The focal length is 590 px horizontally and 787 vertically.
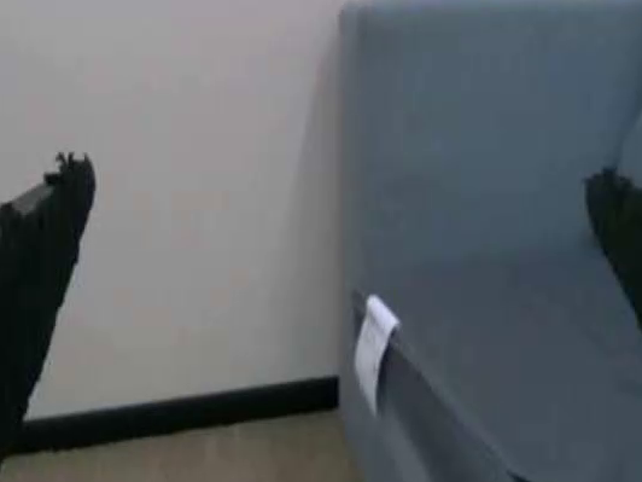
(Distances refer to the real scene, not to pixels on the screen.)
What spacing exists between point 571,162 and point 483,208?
150 millimetres

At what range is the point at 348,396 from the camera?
3.367 ft

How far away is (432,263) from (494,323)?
19.3 cm

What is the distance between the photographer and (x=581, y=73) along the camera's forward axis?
0.923 m

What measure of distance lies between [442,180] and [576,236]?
8.85 inches

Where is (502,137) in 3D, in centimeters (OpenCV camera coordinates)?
(27.8, -12.1, 91.6)

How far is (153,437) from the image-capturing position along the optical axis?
1.070m

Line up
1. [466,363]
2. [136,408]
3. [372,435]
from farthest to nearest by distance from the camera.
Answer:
[136,408], [372,435], [466,363]

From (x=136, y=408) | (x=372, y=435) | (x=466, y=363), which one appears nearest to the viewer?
(x=466, y=363)

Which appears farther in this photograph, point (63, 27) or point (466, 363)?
point (63, 27)

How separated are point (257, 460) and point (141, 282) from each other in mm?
306

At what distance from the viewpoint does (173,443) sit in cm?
106.1

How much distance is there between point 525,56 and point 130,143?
0.637m

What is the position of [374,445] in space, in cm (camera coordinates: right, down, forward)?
(7.1, 20.6, 82.2)

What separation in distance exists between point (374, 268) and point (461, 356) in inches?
11.20

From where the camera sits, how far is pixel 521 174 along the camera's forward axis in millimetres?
925

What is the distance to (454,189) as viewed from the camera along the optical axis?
35.97 inches

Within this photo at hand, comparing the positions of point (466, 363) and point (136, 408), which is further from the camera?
point (136, 408)

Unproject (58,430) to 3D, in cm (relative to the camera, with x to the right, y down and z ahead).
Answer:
(-46.1, 24.8, 102.4)

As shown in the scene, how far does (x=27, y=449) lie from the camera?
1.018 m

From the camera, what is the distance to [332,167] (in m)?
1.048

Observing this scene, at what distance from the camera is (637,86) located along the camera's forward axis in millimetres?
937

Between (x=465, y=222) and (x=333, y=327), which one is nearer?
(x=465, y=222)
